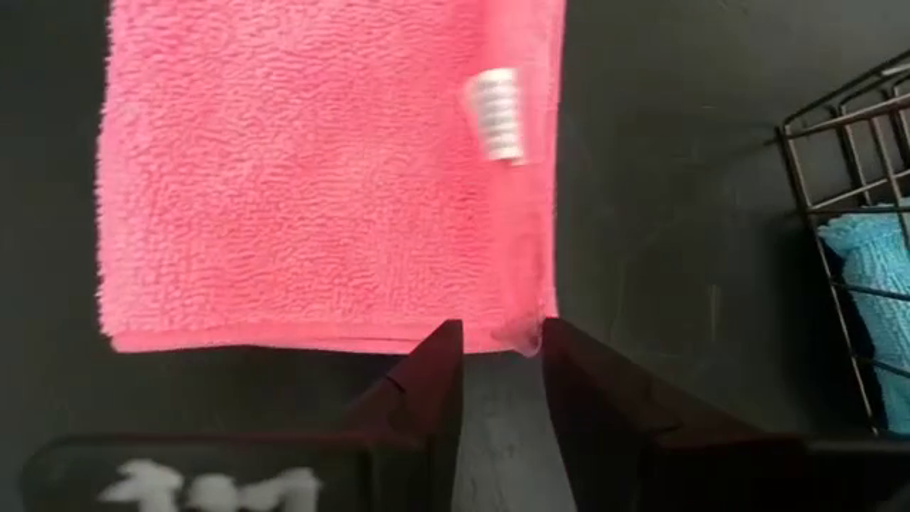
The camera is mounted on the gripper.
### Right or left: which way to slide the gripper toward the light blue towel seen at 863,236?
From what I can see, right.

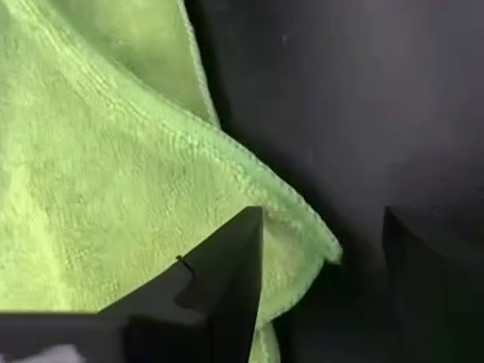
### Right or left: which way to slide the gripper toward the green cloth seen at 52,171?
From what I can see, left.

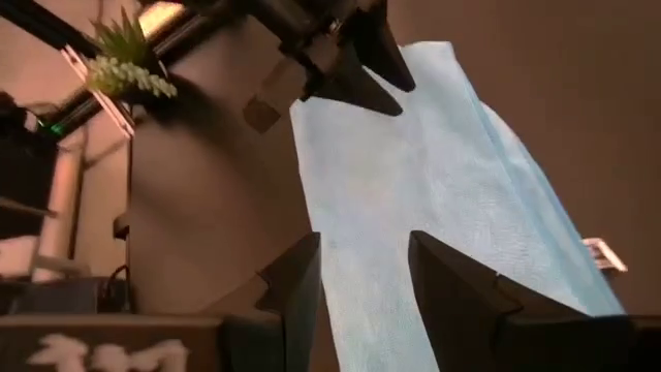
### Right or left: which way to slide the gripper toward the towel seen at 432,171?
From what I can see, right.

